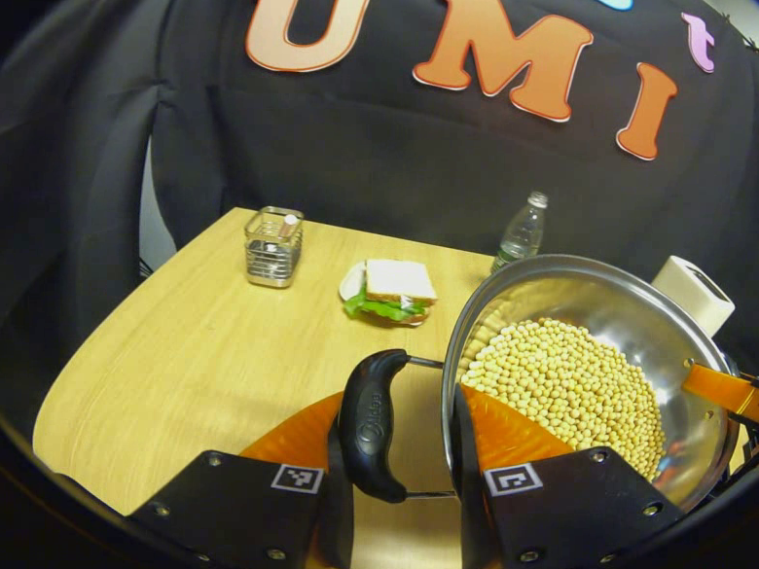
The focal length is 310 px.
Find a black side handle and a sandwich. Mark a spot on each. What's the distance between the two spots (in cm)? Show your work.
Black side handle: pixel (366, 412), depth ≈ 10.1 cm
Sandwich: pixel (387, 291), depth ≈ 44.1 cm
Offset across the image ≈ 1.0 cm
Depth offset = 44.1 − 10.1 = 34.0 cm
Distance = √(offset across the image² + depth offset²) = √(1.0² + 34.0²) = 34.0 cm
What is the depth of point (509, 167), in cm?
64.5
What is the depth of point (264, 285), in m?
0.45
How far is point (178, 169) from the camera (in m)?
0.64
